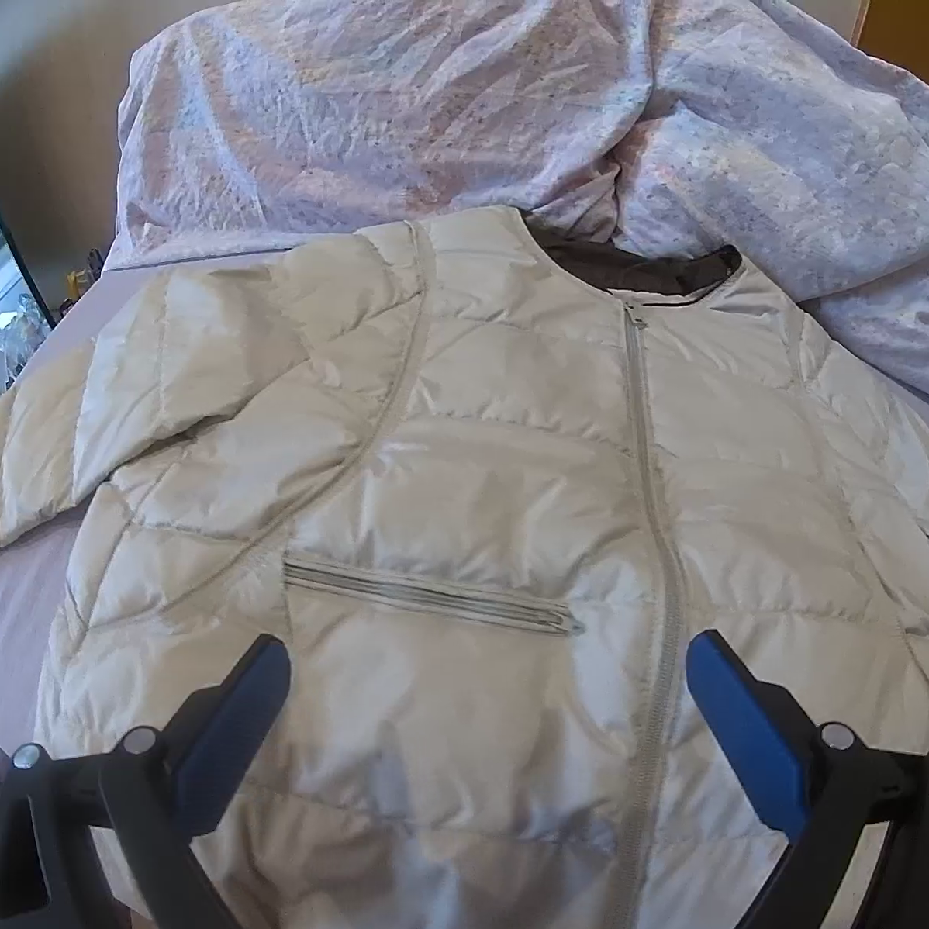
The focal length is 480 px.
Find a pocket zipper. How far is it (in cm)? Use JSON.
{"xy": [413, 593], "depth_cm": 18.7}
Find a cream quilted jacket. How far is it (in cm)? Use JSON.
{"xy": [486, 481], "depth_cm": 20.7}
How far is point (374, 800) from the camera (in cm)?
14.2
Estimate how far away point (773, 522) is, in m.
0.214
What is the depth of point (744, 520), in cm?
21.5
